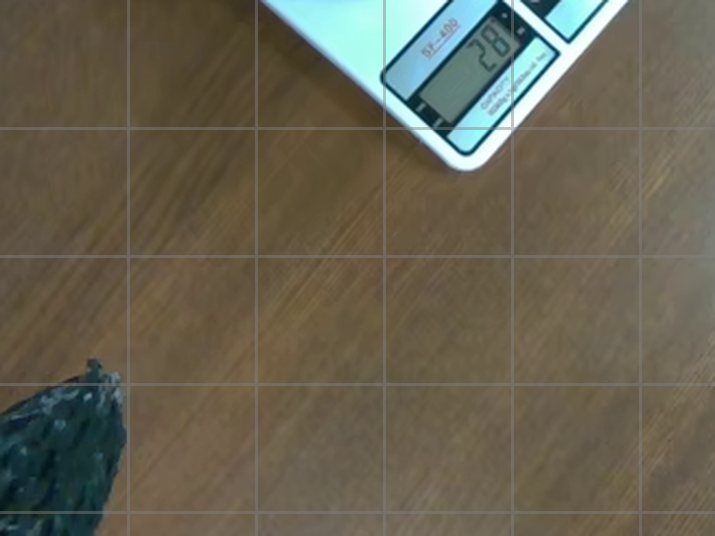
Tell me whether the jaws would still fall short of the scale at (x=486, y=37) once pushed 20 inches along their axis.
No
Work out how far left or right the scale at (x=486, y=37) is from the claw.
0.4 inches to the right to line up with the scale at (x=486, y=37).
